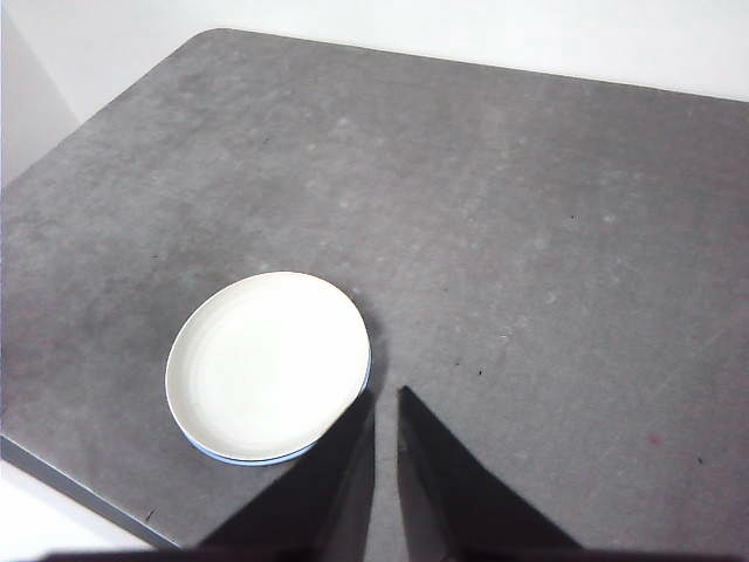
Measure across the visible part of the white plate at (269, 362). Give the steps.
Actual size ~ 20.5 cm
Edge pixels: (191, 440), (340, 291)
Size in the image = sqrt((340 - 191)**2 + (440 - 291)**2) = 211 px
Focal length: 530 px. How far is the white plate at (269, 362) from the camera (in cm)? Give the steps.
Depth = focal length * actual size / size in the image = 530 * 20.5 / 211 = 51.5 cm
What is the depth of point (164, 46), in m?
1.107
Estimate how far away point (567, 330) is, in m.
0.536
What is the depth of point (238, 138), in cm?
79.3
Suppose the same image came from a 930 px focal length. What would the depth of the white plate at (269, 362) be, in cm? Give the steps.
Depth = focal length * actual size / size in the image = 930 * 20.5 / 211 = 90.4 cm
